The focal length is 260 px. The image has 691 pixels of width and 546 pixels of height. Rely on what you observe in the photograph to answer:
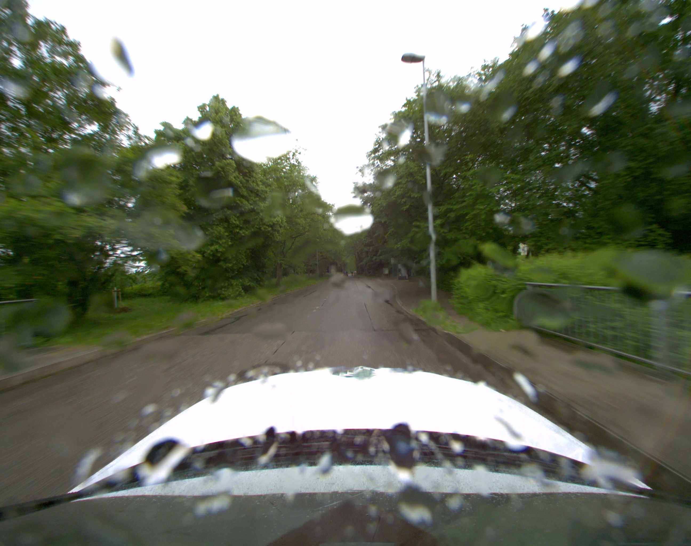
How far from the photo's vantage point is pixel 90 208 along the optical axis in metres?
7.11

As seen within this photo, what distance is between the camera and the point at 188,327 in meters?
7.93

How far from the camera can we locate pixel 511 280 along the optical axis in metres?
6.18

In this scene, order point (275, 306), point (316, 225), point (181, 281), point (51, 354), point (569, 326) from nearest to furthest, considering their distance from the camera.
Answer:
point (569, 326)
point (51, 354)
point (275, 306)
point (181, 281)
point (316, 225)

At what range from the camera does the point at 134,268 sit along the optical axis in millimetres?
7014

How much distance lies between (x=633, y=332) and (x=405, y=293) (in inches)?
480

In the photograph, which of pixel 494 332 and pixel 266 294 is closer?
pixel 494 332

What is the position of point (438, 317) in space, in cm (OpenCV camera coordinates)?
(256, 131, 752)

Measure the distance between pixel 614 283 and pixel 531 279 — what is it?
48.5 inches

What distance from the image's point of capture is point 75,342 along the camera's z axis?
5.69m

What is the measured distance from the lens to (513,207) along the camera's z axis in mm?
9602

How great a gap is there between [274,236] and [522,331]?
14.8 meters

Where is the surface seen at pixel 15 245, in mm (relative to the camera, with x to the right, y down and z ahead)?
(-7507, -583, 5794)

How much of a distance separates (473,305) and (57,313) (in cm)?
1030

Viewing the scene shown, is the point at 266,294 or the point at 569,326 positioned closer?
the point at 569,326

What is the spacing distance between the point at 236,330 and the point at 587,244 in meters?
13.1

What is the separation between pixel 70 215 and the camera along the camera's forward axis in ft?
20.1

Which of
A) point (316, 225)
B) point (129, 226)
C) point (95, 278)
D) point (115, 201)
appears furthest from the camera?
point (316, 225)

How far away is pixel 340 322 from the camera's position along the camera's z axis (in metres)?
8.03

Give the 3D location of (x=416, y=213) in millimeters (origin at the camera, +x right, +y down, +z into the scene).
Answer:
(3639, -3167, 14207)

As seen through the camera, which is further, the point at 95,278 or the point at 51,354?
the point at 95,278

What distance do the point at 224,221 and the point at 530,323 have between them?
16.2 metres

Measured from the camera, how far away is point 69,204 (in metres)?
6.85
